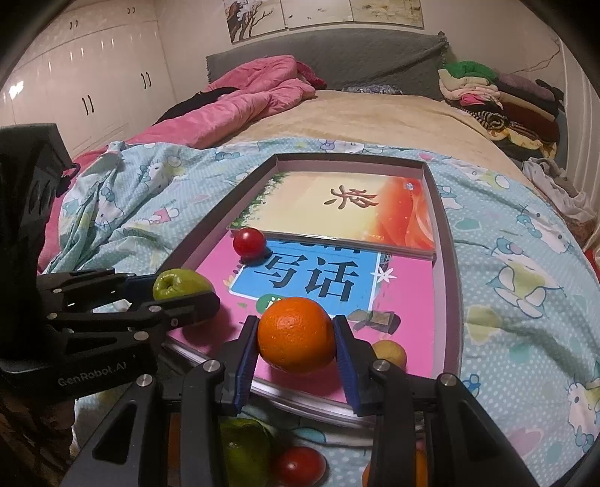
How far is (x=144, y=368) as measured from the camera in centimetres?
7.4

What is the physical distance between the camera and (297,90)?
99.0 centimetres

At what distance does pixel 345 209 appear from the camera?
0.228 metres

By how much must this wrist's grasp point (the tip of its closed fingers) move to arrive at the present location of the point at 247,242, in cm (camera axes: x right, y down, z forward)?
(-4.5, -5.4, 6.8)

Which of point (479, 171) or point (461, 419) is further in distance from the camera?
point (479, 171)

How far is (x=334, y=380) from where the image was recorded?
0.404 ft

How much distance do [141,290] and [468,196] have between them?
374mm

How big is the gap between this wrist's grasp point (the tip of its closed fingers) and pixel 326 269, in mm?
70

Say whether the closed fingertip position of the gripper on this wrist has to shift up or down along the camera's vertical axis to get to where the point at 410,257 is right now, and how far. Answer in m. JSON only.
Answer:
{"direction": "up", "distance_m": 0.041}

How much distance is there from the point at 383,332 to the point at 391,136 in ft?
1.589

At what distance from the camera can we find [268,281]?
7.40 inches

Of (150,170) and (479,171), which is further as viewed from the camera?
(150,170)

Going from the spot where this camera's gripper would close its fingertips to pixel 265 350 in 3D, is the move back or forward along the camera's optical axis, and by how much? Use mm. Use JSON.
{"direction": "back", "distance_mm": 29}

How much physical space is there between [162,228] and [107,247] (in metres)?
0.128

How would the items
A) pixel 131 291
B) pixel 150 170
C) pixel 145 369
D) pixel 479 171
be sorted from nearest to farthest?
pixel 145 369 → pixel 131 291 → pixel 479 171 → pixel 150 170

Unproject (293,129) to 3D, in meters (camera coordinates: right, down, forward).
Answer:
(-0.012, -0.345, 0.524)

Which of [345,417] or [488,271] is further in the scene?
[488,271]

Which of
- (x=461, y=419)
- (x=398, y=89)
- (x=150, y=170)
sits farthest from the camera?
(x=398, y=89)

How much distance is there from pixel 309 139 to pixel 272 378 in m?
0.405

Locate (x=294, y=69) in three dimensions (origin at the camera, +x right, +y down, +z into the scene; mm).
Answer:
(-24, -1350, 1183)

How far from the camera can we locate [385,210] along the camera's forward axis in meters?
0.218

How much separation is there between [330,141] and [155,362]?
420 millimetres

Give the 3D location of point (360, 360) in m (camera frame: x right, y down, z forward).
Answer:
(0.024, 0.038, 0.080)

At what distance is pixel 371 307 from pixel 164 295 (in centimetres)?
14.2

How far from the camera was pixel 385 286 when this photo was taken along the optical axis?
166 millimetres

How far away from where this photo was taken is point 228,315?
0.554 feet

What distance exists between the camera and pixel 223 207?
0.245 metres
